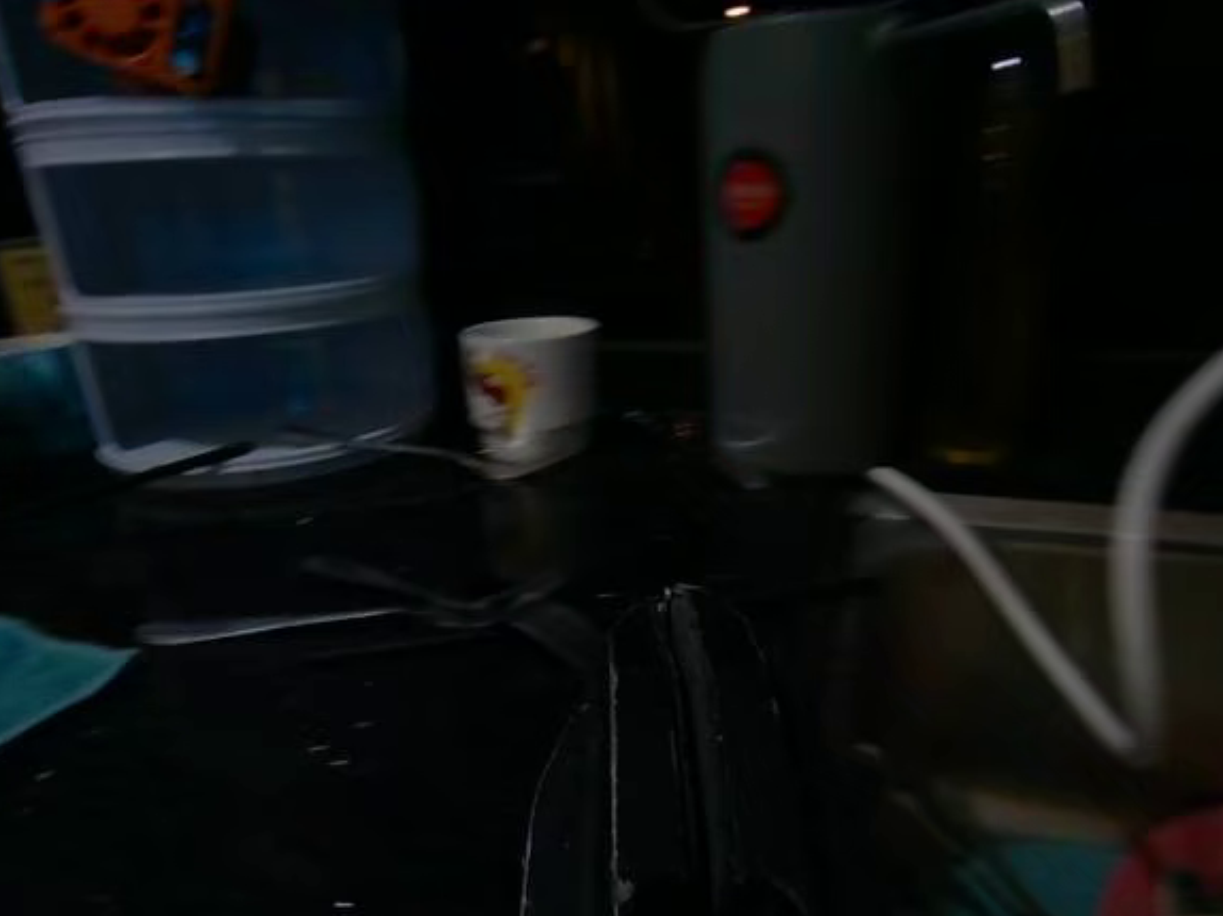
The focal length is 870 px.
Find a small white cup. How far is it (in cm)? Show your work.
Position in the image: (525, 365)
Opposite edges: (467, 395), (593, 395)
Size in pixels = 593 − 467 = 126 px
Actual size ≈ 7.9 cm
Distance from the camera = focal length × actual size / size in pixels = 870 × 7.9 / 126 = 54.5 cm
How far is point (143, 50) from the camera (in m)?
0.441
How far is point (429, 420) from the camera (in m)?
0.625
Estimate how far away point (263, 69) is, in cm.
49.1
